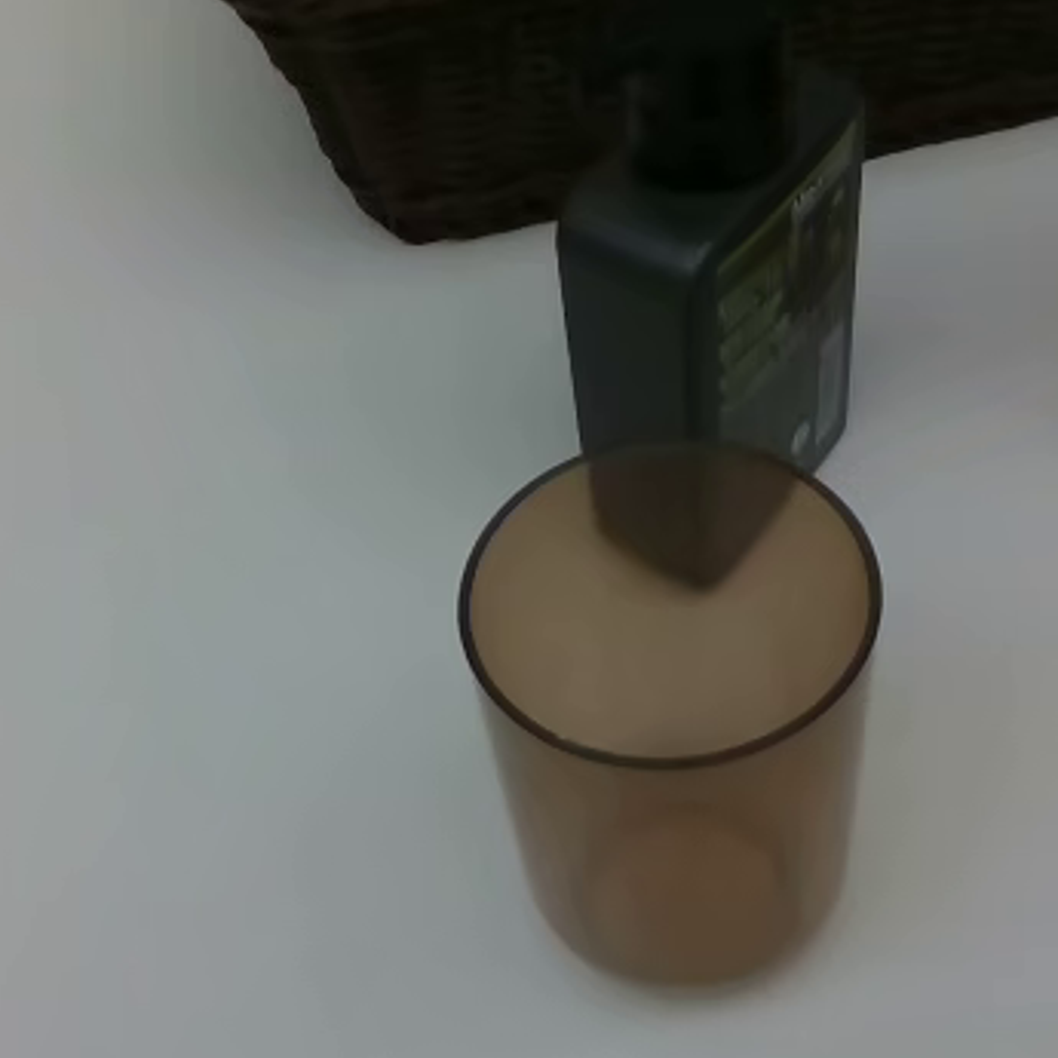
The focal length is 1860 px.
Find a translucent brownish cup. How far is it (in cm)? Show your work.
Pixel: (667, 602)
Edge pixels: (618, 972), (692, 447)
Span in pixels = sqrt((692 - 618)**2 + (972 - 447)**2) = 530 px
Real span ~ 10.5 cm
Distance from the camera = focal length * real span / span in pixels = 1860 * 10.5 / 530 = 36.8 cm
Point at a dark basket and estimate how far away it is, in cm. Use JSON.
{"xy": [427, 41], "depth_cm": 46.0}
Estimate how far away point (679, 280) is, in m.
0.36
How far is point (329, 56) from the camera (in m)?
0.46
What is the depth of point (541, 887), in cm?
37.1
